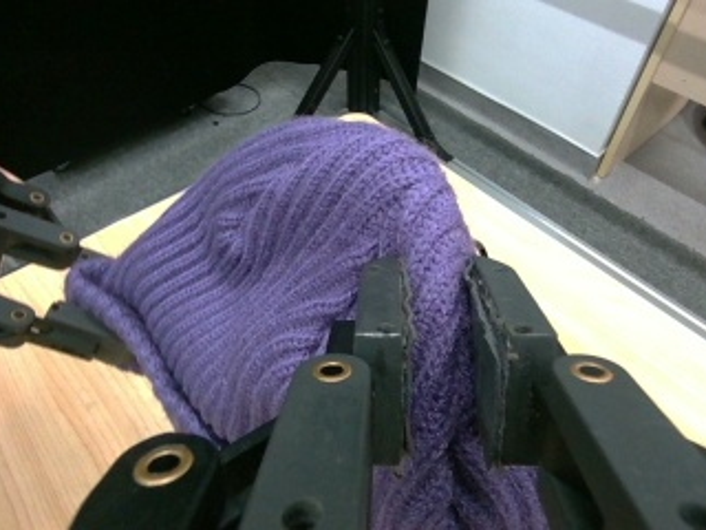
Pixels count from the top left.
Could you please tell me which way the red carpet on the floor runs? The carpet on the floor is actually grey, not red.
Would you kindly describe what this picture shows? Dark robotic grippers are at a purple ribbed knit item over a light wooden table, with a black stand and grey carpet in the background.
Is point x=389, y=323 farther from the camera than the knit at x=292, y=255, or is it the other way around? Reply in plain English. From the camera's viewpoint, the farther of point x=389, y=323 and the knit at x=292, y=255 is the knit at x=292, y=255.
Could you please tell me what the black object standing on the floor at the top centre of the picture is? The legs of a black tripod stand.
